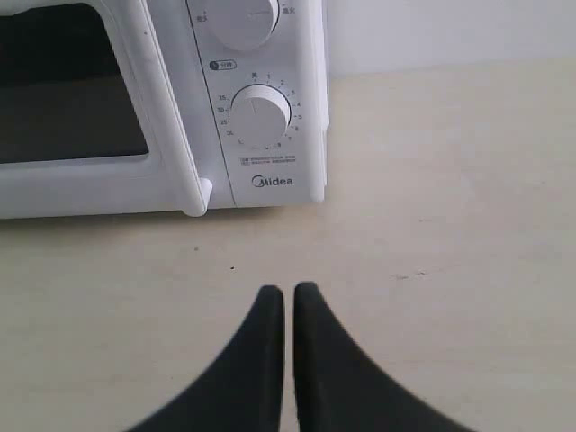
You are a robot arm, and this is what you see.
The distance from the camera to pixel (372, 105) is 0.590 m.
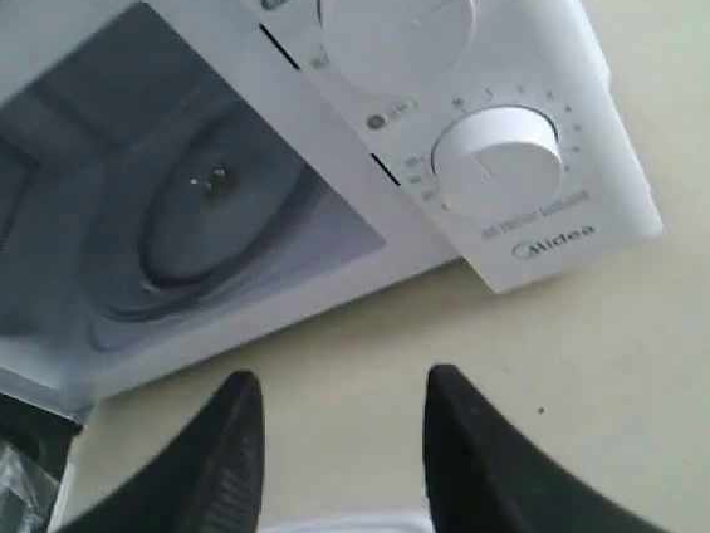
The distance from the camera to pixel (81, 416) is 0.482 m.
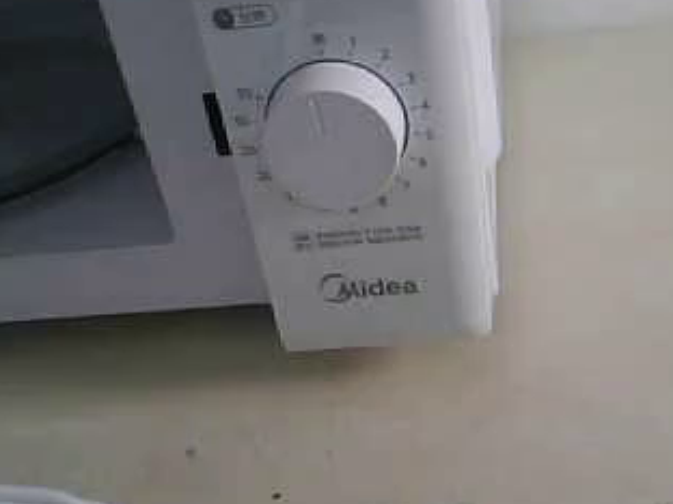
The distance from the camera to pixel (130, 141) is 0.515 m.
